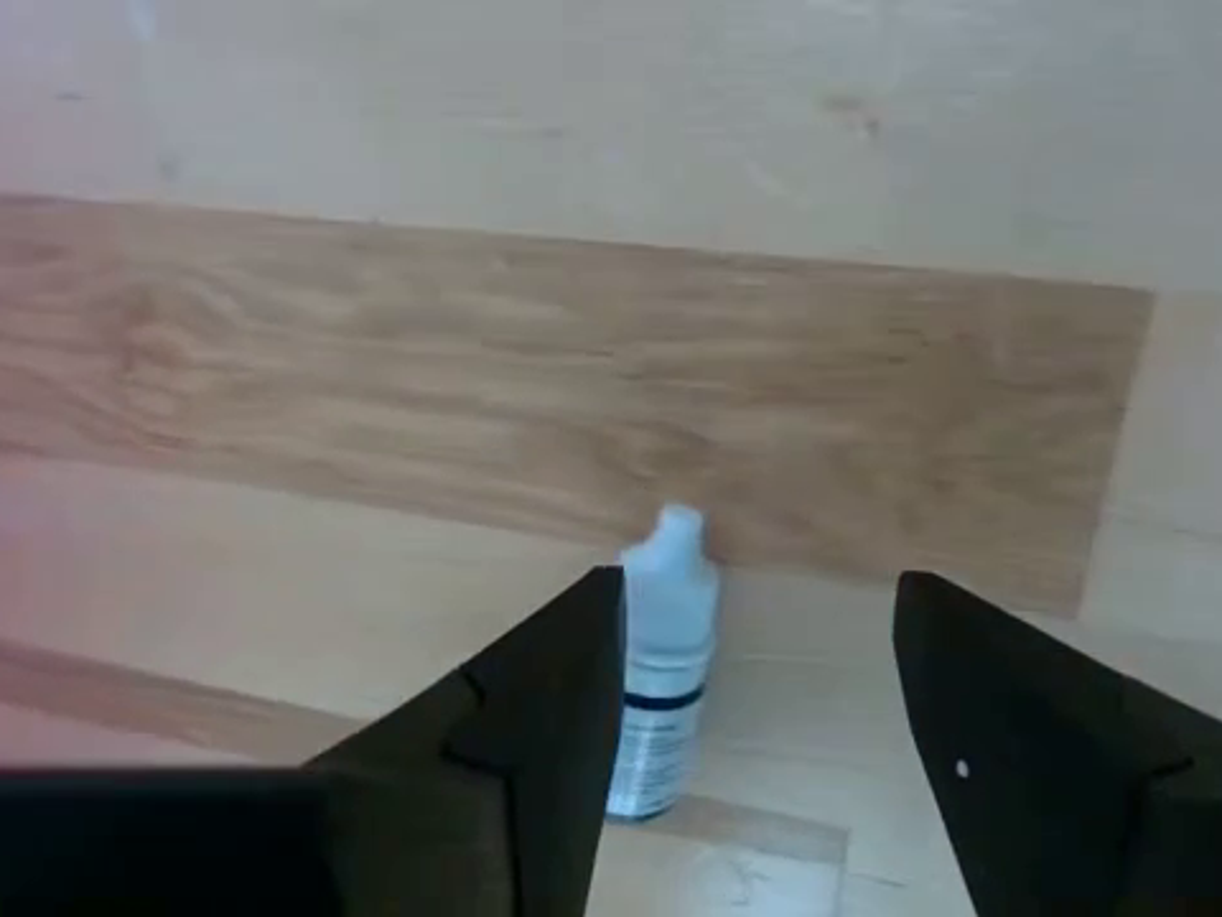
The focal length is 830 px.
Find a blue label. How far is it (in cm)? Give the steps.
Position in the image: (663, 668)
Edge pixels: (657, 815), (673, 505)
Size in pixels = sqrt((673 - 657)^2 + (815 - 505)^2) = 310 px
Real size: about 4.8 cm
Distance = focal length * real size / size in pixels = 830 * 4.8 / 310 = 12.9 cm
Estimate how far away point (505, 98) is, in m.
0.11
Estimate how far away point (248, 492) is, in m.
0.14
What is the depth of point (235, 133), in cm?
12.4
